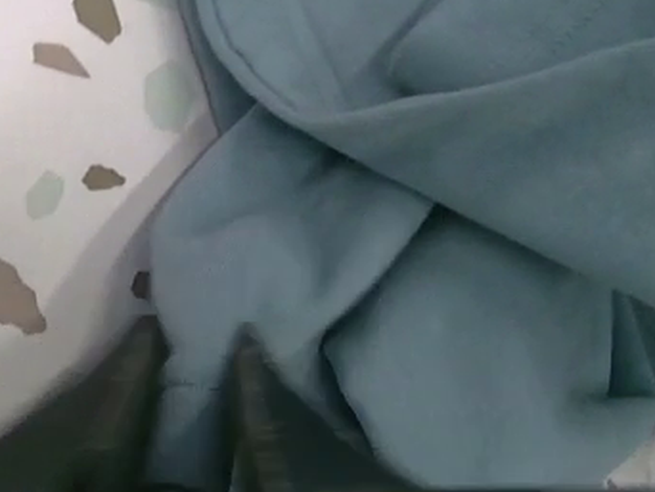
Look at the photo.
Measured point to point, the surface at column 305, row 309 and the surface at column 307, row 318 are 0.2 cm apart.
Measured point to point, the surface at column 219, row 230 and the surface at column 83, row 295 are 3.2 cm apart.
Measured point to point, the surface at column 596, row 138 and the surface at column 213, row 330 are 8.3 cm apart.
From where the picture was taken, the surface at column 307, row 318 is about 15.7 cm away.
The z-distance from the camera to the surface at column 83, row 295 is 15.0 cm.
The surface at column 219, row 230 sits 16.3 cm from the camera.
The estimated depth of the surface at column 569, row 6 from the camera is 17.3 cm.
